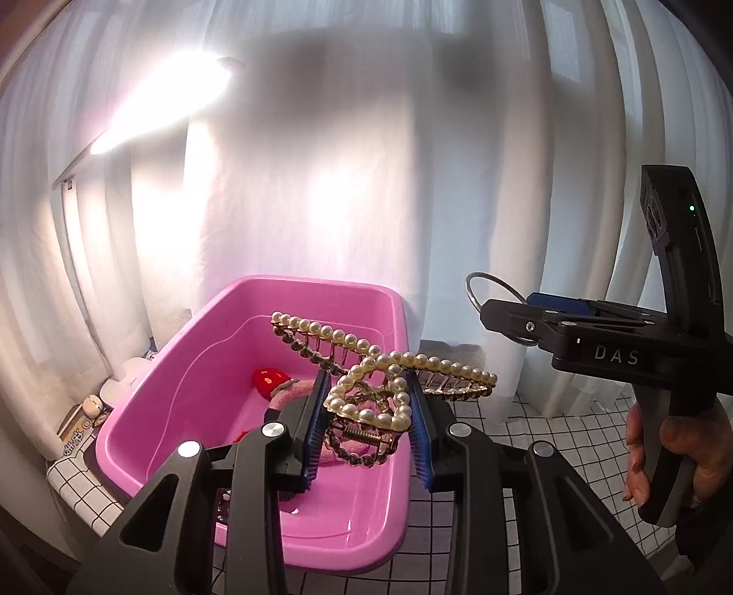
Query: Checking: how far is the pink tub @ [206, 412] from my camera right now? Roughly is fine.
Result: approx. 12 in
Query: Does the surface at [243, 143] sit beyond the 5 in mark from the camera? Reply YES or NO.
Result: YES
Query: Tell me the distance from the camera to the surface at [384, 503]. Roughly is fine.
Result: approx. 6 in
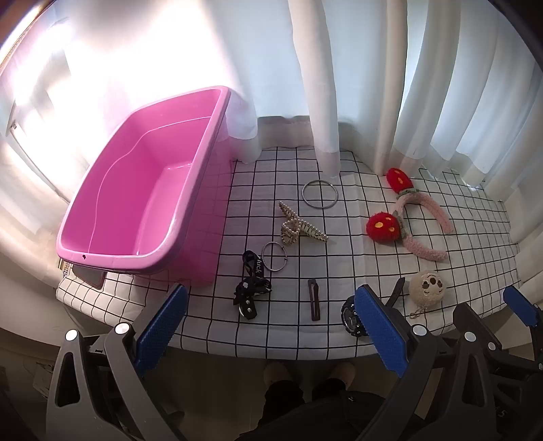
Query: Checking: how far is the surface at [234, 232] from my camera right now? Roughly is fine.
Result: approx. 15 in
Query: Does the pink tub @ [143, 190] sit beyond the 10 in mark from the camera? Reply YES or NO.
Result: YES
Query: Tell me the distance from the camera to the surface at [197, 338]. Roughly is fine.
Result: approx. 11 in
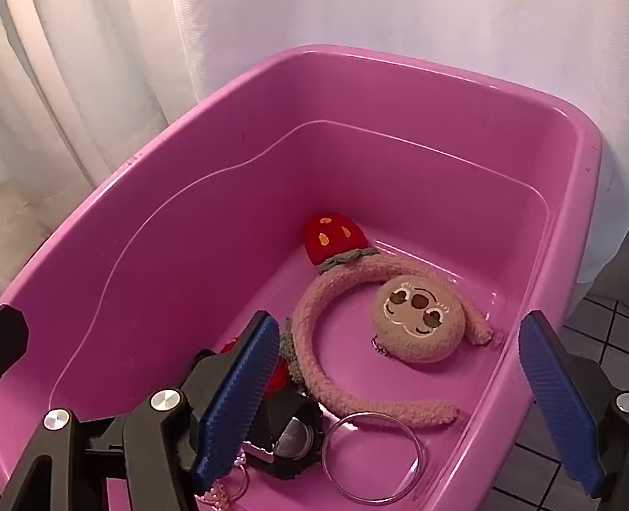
Query: Checking: how far is the surface at [126, 317] from my camera right now? Roughly is fine.
Result: approx. 11 in
Query: Does the pink plush headband @ [306, 320] sit beyond the 8.6 in mark from the camera? Reply YES or NO.
Result: YES
Query: Tell me the distance from the camera to the surface at [294, 74]. Roughly is fine.
Result: approx. 12 in
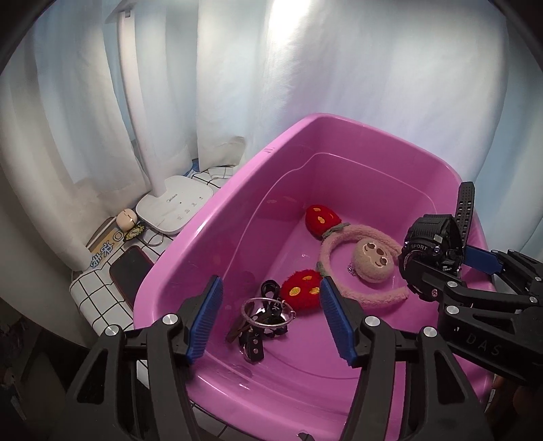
Query: Checking: how far is the small earbud case @ [126, 219] from my camera right now? Roughly is fine.
Result: approx. 14 in
Query: Does the pink plastic tub @ [238, 210] sit beyond the 11 in mark from the camera? Reply YES or NO.
Result: NO
Query: Tell me the distance from the camera to the surface at [241, 185]. Roughly is fine.
Result: approx. 6 in
